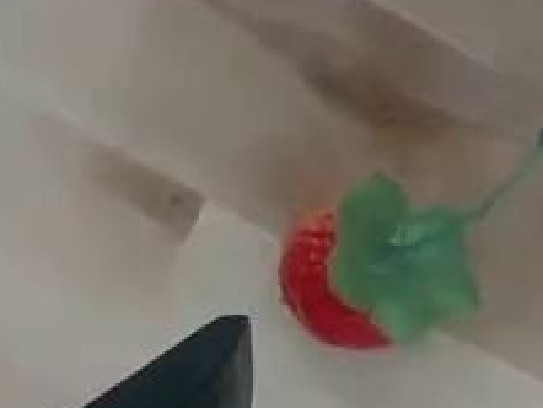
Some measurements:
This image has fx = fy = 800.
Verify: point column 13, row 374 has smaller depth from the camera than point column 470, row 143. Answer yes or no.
No

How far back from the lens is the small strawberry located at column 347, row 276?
About 0.134 meters

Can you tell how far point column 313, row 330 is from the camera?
About 0.141 meters

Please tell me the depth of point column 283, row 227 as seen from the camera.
About 0.144 meters

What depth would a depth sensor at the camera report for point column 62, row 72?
About 0.149 meters

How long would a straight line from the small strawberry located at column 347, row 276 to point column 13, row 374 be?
About 0.078 meters

